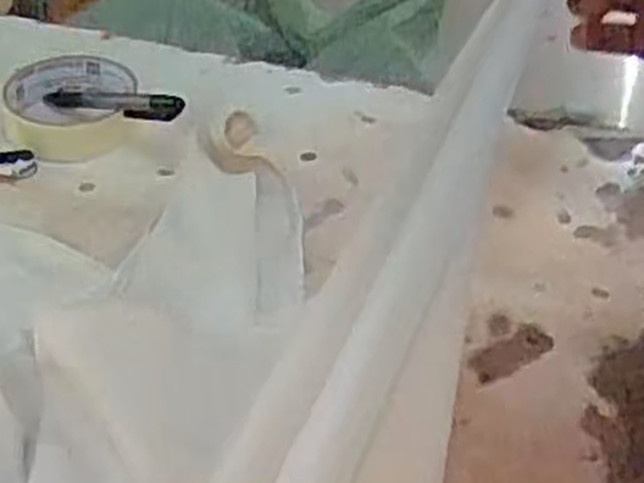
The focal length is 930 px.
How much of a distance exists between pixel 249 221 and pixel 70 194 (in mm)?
106

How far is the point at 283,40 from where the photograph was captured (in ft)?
3.645

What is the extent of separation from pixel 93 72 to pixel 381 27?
0.475 m

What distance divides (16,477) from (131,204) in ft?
0.639

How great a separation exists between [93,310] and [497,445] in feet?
0.577

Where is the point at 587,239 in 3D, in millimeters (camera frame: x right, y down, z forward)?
(131, -2, 490)

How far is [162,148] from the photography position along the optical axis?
52.4 cm

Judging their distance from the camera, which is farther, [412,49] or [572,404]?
[412,49]

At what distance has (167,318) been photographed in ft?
1.311

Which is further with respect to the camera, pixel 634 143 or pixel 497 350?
pixel 634 143

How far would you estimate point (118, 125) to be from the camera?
0.518 meters

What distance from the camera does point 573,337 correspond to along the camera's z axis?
439 mm

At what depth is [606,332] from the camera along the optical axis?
444mm

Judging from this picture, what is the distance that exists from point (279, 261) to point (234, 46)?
2.135ft

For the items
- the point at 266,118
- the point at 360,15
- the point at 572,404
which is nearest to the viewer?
the point at 572,404

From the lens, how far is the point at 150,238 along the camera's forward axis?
44.9cm

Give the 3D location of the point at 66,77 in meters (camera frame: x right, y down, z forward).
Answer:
(-0.158, -0.102, 0.561)

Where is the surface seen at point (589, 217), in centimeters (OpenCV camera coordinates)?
(13.5, -1.3, 50.1)

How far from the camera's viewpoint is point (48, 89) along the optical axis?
1.850 feet

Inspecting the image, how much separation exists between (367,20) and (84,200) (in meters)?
0.541

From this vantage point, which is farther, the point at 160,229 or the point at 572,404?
the point at 160,229

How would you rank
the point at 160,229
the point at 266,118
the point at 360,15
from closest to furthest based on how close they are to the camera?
the point at 160,229 < the point at 266,118 < the point at 360,15

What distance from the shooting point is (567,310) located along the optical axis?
17.78 inches
